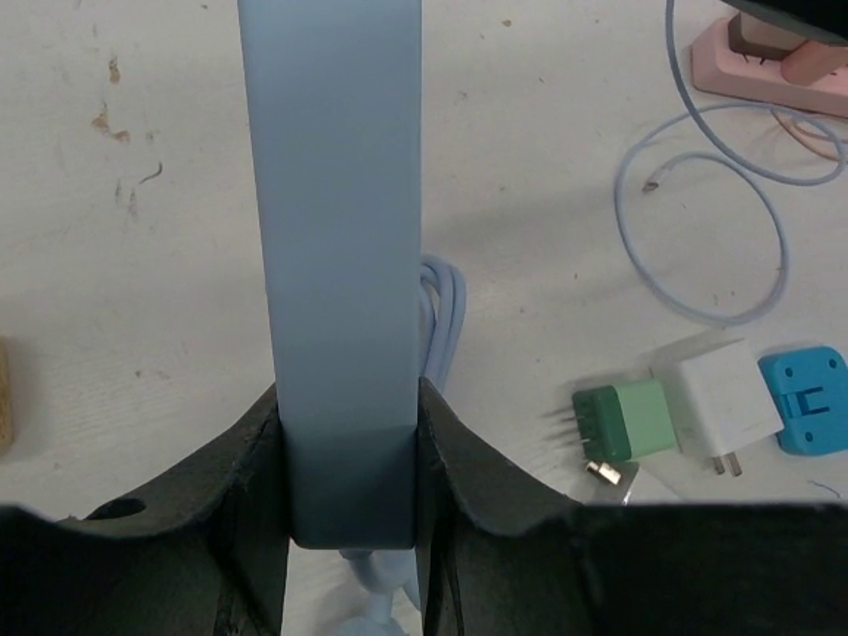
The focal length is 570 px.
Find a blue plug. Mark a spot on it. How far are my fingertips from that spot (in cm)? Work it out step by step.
Where the fingertips would meet: at (357, 383), depth ≈ 14.8 cm
Blue plug: at (807, 380), depth ≈ 35.5 cm
Ahead = object depth − fingertip depth = 35.5 − 14.8 = 20.7 cm
Right of the fingertips ≈ 27.2 cm
Down from the fingertips ≈ 3.3 cm
Total distance = √(ahead² + right² + down²) = √(20.7² + 27.2² + 3.3²) = 34.3 cm
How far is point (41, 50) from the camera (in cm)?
31.7
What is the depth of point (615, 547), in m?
0.03
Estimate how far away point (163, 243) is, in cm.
30.6
